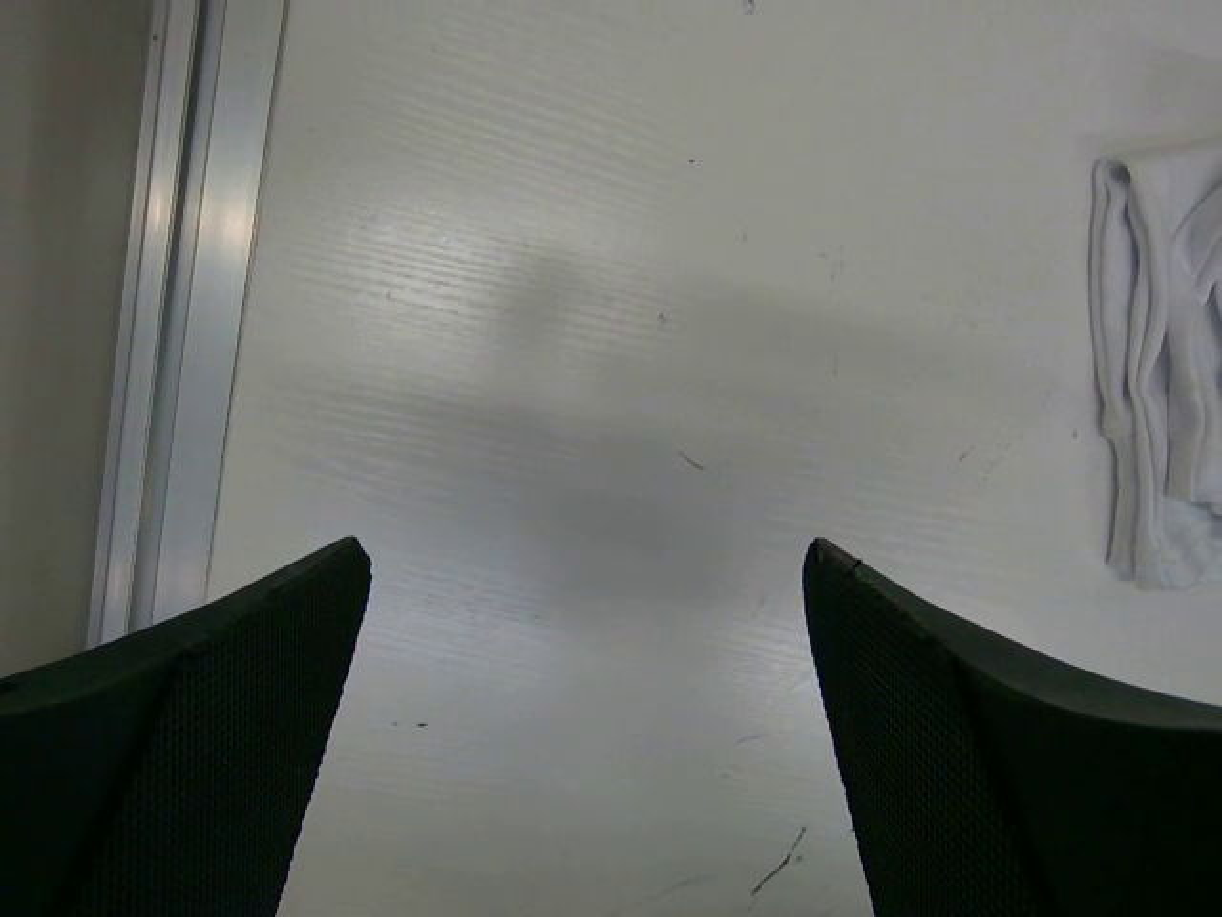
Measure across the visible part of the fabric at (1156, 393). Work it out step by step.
Actual size ~ 18.5 cm
Endpoints: (1156, 153), (1156, 589)
Size in the image = 589 - 153 = 436 px
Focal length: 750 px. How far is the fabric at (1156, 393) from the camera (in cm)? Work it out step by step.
Distance = focal length * actual size / size in the image = 750 * 18.5 / 436 = 31.8 cm
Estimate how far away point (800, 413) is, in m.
0.30
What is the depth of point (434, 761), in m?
0.31
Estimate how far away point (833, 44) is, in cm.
27.2
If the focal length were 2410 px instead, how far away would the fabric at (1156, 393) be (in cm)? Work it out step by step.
Distance = focal length * actual size / size in the image = 2410 * 18.5 / 436 = 102.3 cm
